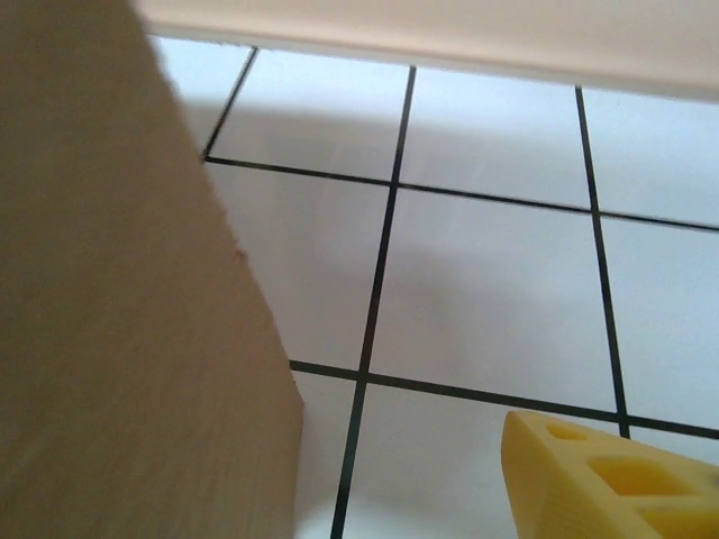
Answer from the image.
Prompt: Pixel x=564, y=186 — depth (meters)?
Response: 0.22 m.

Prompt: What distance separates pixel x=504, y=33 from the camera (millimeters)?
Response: 278 mm.

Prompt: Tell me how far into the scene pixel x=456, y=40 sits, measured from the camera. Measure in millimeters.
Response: 282 mm.

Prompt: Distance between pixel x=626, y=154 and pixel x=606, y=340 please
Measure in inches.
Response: 5 in.

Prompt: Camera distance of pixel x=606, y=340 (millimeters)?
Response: 183 mm.

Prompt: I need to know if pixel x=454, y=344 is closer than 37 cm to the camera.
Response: Yep.

